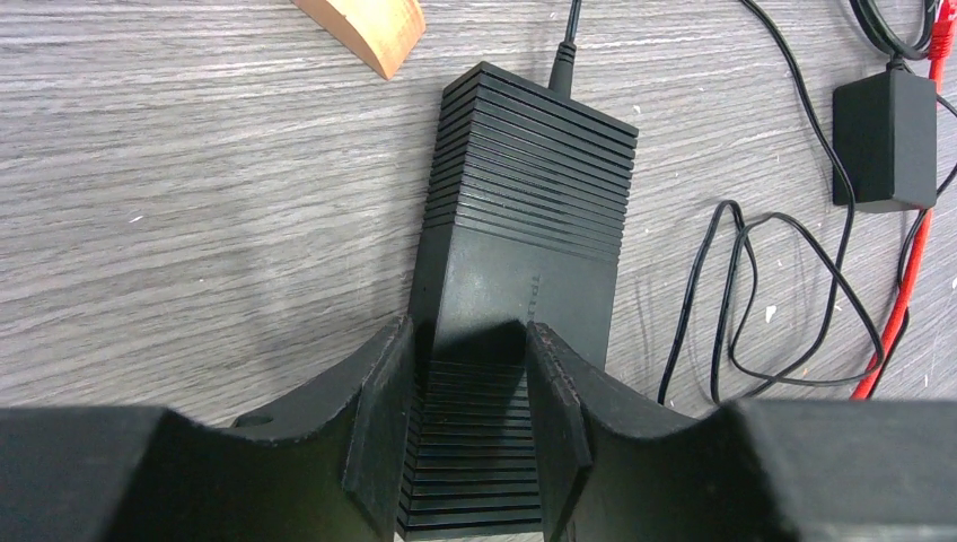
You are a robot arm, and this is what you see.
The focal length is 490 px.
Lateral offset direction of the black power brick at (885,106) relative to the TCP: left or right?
Right.

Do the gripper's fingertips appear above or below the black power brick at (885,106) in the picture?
Below.

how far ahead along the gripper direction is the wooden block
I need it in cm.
6.7 cm.

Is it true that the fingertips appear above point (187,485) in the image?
Yes.

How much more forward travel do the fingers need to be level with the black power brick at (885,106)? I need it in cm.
15.3 cm.

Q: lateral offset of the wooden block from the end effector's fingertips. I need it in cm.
2.8 cm to the left.

